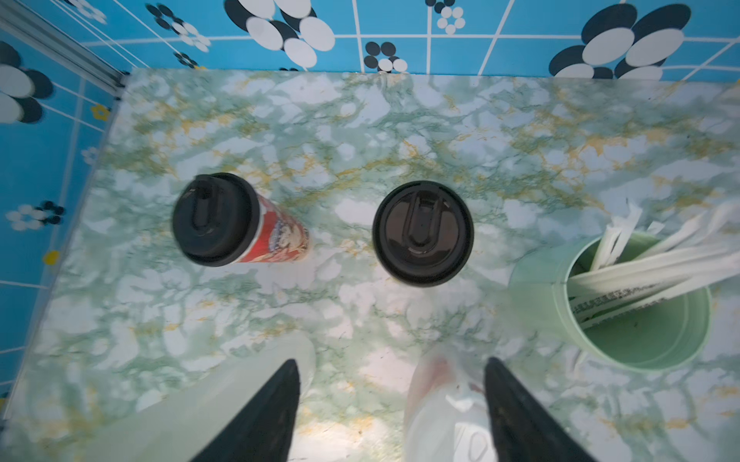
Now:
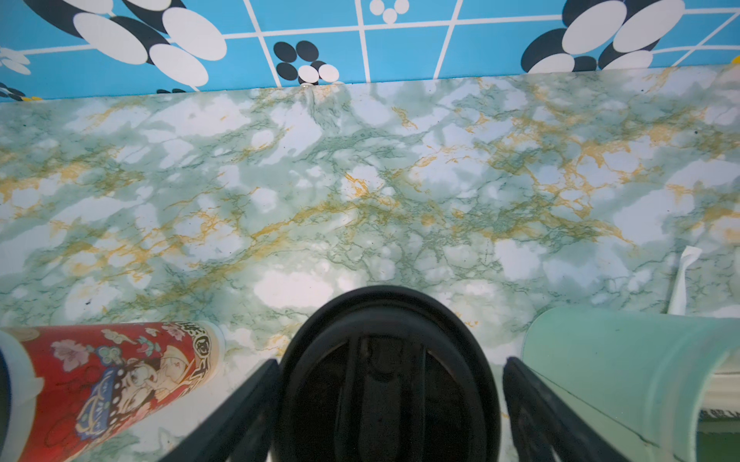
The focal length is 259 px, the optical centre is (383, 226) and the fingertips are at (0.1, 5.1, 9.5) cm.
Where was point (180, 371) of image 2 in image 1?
[298, 241]
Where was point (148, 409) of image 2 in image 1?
[284, 254]
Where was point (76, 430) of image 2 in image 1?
[268, 241]
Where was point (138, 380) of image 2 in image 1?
[286, 232]
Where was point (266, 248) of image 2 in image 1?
[345, 184]
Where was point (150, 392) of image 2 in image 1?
[288, 243]
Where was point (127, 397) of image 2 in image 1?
[282, 238]
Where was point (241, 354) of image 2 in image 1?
[324, 247]
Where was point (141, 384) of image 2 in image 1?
[286, 235]
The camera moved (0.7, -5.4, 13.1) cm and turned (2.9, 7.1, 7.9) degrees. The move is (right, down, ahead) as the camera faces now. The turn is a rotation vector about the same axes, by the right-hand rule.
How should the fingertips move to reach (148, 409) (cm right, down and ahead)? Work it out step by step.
Match in image 1: (284, 254)
Lens distortion: small
With the camera's turn undone = (284, 254) rotated by (-2.9, -7.1, -7.9) degrees = (250, 286)
Parallax in y = 286 - 409 = -123 px
Pixels from centre = 286 - 226 = 60 px
Depth = (focal length * move down - pixels from centre * move ahead) / parallax = (259 * (-5.4) - 60 * 13.1) / (-123) = (-1398.6 - 786) / (-123) = -2184.6 / (-123) = 17.8 cm
Right of the camera ~ -16.3 cm
Down from the camera ~ 11.8 cm
Offset = (right, down, depth) - fingertips = (-16.3, 11.8, 17.8) - (0.1, 5.1, 9.5) = (-16.4, 6.7, 8.3) cm
Would the fingertips close on that exact spot? no
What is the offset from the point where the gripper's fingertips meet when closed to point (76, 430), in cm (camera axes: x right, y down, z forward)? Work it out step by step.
Match in image 1: (268, 241)
Lens distortion: small
With the camera's turn undone = (268, 241) rotated by (-2.9, -7.1, -7.9) degrees = (231, 275)
Parallax in x = 231 - 76 = 155 px
Pixels from centre = 231 - 383 = -152 px
Depth = (focal length * move right - pixels from centre * move ahead) / parallax = (259 * 0.7 - (-152) * 13.1) / 155 = (181.3 - (-1991.2)) / 155 = 2172.5 / 155 = 14.0 cm
Right of the camera ~ -16.7 cm
Down from the camera ~ 10.3 cm
Offset = (right, down, depth) - fingertips = (-16.7, 10.3, 14.0) - (0.1, 5.1, 9.5) = (-16.8, 5.2, 4.5) cm
Would the fingertips close on that exact spot? no
